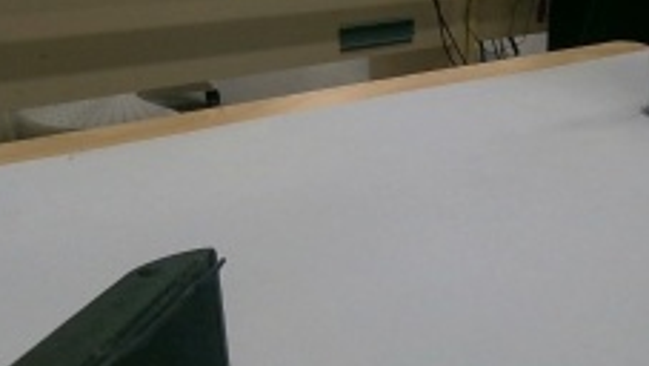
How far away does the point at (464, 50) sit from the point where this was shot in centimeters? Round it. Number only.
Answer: 175
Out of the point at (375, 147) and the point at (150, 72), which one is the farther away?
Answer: point at (150, 72)
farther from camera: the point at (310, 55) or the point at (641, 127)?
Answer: point at (310, 55)
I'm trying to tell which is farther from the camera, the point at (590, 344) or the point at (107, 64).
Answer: point at (107, 64)
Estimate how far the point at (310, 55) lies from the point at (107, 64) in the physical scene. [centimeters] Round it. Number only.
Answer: 46
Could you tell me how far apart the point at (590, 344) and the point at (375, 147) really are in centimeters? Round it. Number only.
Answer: 22
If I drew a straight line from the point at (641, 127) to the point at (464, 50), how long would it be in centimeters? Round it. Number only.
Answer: 138
